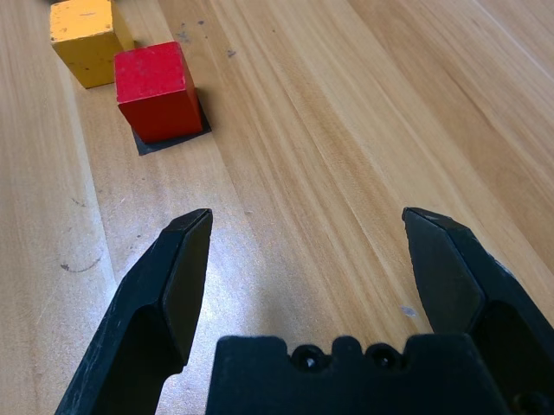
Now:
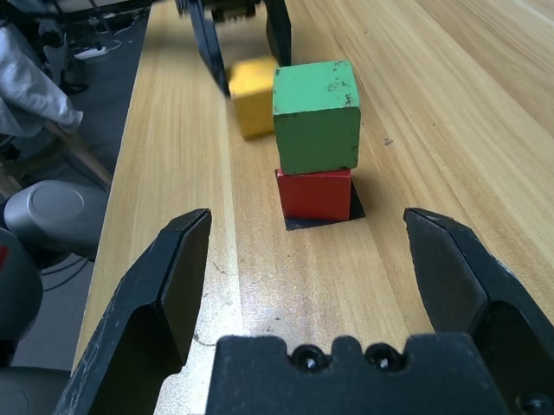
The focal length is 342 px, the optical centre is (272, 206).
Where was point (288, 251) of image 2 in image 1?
[143, 174]
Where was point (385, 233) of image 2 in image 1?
[229, 144]
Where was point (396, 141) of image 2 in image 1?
[238, 51]
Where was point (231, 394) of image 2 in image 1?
on the gripper
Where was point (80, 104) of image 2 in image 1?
out of view
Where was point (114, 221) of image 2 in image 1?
out of view
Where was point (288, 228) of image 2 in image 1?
[141, 153]
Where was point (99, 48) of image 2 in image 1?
out of view
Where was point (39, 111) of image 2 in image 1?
out of view
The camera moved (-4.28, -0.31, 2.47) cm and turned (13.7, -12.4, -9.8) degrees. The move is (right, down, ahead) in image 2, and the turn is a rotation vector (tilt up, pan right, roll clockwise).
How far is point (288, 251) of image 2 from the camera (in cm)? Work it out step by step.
Same point in image 1: (143, 174)
Lens distortion: small
With the camera's turn undone = (143, 174) rotated by (-13.7, 12.4, 9.8) degrees = (222, 241)
Disparity in x = 222 - 288 = -66 px
Pixels from centre = 222 - 272 = -50 px
Depth = (focal length * move right - pixels from centre * move ahead) / disparity = (342 * (-4.28) - (-50) * 2.47) / (-66) = (-1463.76 - (-123.5)) / (-66) = -1340.26 / (-66) = 20.3 cm
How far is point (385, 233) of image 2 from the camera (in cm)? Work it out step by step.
Same point in image 1: (229, 144)
Lens distortion: small
With the camera's turn undone = (229, 144) rotated by (-13.7, 12.4, 9.8) degrees = (307, 226)
Disparity in x = 307 - 385 = -78 px
Pixels from centre = 307 - 272 = 35 px
Depth = (focal length * move right - pixels from centre * move ahead) / disparity = (342 * (-4.28) - 35 * 2.47) / (-78) = (-1463.76 - 86.45) / (-78) = -1550.21 / (-78) = 19.9 cm
